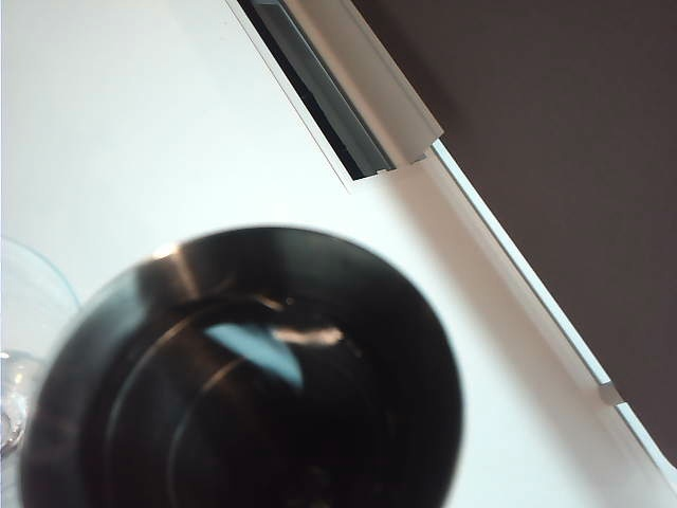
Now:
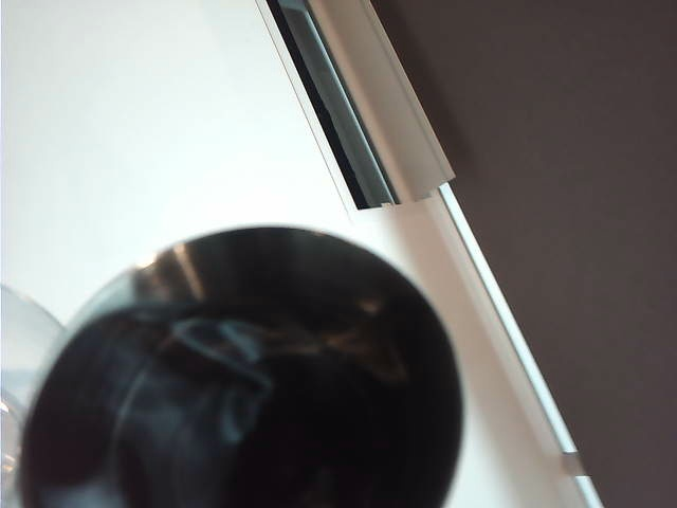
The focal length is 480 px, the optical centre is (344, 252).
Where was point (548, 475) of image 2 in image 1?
[585, 407]
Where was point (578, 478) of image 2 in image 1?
[618, 407]
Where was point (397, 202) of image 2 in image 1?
[392, 167]
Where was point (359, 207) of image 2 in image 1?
[354, 178]
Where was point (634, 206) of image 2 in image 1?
[619, 123]
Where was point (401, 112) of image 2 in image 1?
[382, 80]
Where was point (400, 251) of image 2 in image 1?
[401, 212]
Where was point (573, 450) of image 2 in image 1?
[608, 380]
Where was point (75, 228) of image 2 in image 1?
[88, 230]
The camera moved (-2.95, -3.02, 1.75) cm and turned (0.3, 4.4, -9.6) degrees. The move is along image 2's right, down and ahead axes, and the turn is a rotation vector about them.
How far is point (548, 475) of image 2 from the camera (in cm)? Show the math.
Match in image 1: (585, 407)
Lens distortion: small
With the camera's turn undone = (585, 407) rotated by (-0.3, -4.4, 9.6) degrees = (513, 439)
Shift in y = 439 - 475 = -36 px
Pixels from centre = 439 - 252 = 187 px
Depth = (focal length × move down - pixels from centre × move ahead) / shift = (480 × (-3.02) - 187 × 1.75) / (-36) = (-1449.6 - 327.25) / (-36) = -1776.85 / (-36) = 49.4 cm
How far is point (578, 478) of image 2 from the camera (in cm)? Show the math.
Match in image 1: (618, 407)
Lens distortion: small
With the camera's turn undone = (618, 407) rotated by (-0.3, -4.4, 9.6) degrees = (543, 443)
Shift in x = 543 - 578 = -35 px
Pixels from centre = 543 - 344 = 199 px
Depth = (focal length × move right - pixels from centre × move ahead) / shift = (480 × (-2.95) - 199 × 1.75) / (-35) = (-1416 - 348.25) / (-35) = -1764.25 / (-35) = 50.4 cm
